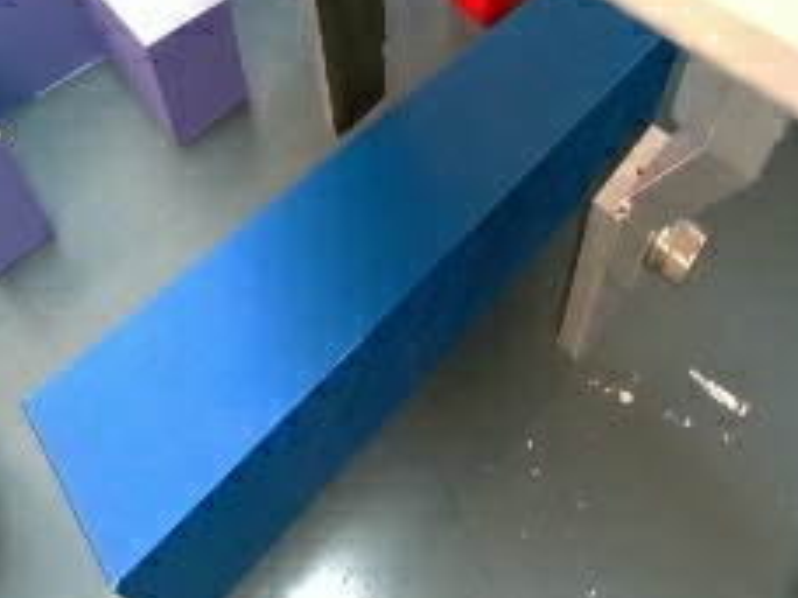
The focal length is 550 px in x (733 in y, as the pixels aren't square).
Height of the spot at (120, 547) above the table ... 3.7 centimetres.
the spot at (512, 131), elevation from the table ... 3.7 centimetres.
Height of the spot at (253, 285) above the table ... 3.7 centimetres.
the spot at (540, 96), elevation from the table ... 3.7 centimetres.
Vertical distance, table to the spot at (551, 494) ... 0.0 centimetres.
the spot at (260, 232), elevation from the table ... 3.7 centimetres.
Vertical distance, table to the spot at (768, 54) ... 10.2 centimetres.
